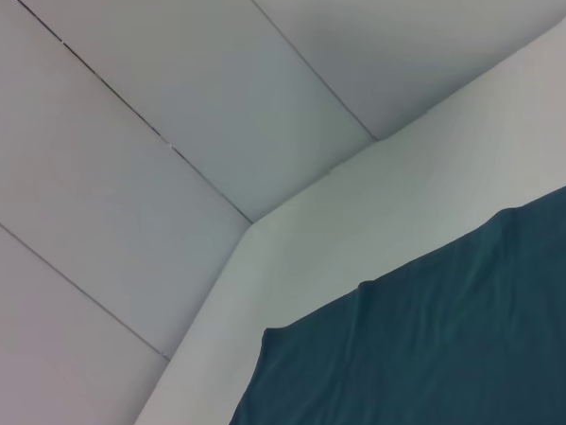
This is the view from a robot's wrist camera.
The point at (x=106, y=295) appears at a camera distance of 106 cm.
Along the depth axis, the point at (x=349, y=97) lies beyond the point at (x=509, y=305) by 57 cm.
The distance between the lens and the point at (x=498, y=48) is 90 cm.
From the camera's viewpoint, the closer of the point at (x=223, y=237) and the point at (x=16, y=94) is the point at (x=16, y=94).
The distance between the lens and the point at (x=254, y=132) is 117 cm.
